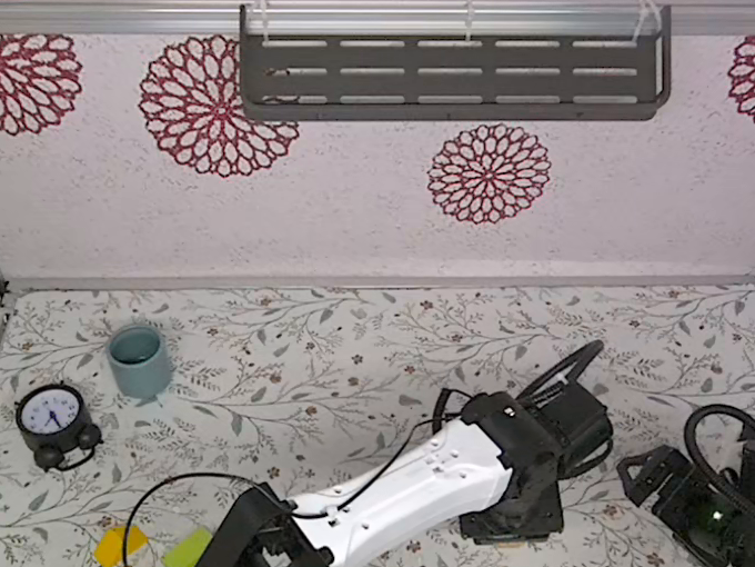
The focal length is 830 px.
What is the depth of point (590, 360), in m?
0.77
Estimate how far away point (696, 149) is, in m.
1.12
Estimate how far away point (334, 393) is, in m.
1.12
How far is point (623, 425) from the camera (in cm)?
108.3
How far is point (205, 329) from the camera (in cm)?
119.0
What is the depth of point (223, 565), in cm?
58.6
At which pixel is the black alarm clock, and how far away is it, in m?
(53, 419), 1.050 m
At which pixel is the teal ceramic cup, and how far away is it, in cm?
(141, 366), 106.4 cm
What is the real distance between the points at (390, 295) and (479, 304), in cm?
13.2
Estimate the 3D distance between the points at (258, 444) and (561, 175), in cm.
55.9
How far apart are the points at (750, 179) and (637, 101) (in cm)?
30.4
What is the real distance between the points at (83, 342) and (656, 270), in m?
0.87
